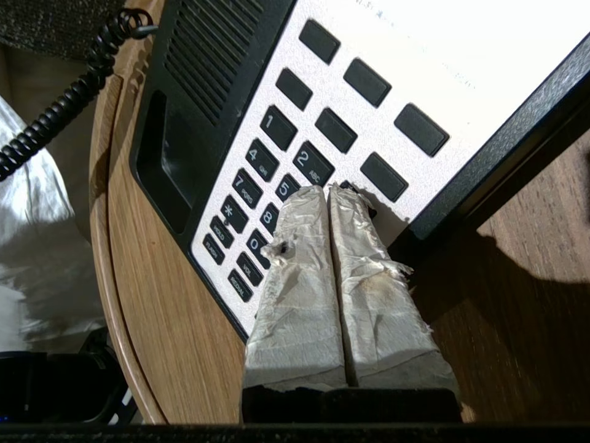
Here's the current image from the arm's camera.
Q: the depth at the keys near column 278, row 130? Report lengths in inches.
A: 5.7 in.
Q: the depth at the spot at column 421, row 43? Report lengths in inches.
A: 4.1 in.
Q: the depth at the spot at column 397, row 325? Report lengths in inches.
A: 3.0 in.
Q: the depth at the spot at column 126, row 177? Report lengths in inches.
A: 12.0 in.
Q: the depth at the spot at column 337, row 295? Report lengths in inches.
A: 3.4 in.
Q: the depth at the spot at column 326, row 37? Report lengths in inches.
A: 4.9 in.
